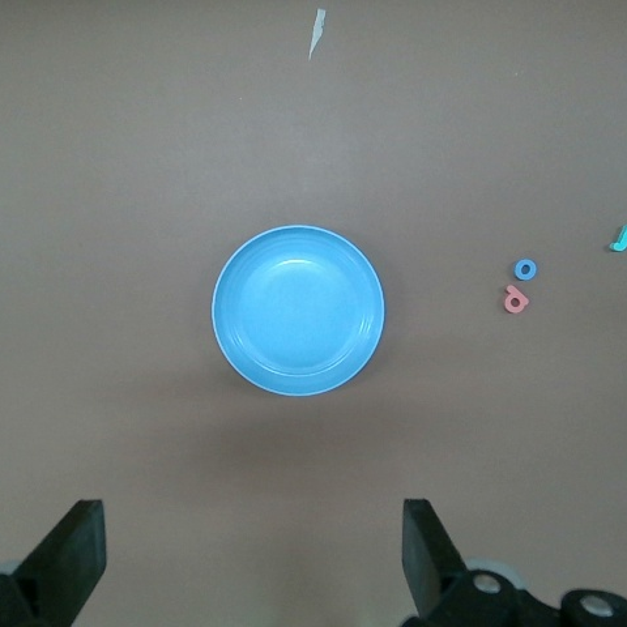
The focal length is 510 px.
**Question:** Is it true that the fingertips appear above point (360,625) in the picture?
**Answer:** yes

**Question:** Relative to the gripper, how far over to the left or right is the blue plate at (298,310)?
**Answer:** right 2.2 centimeters

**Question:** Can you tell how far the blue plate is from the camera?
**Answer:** 59.8 centimeters

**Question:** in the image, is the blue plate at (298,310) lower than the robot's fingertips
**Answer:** no

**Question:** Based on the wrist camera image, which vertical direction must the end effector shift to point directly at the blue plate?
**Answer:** up

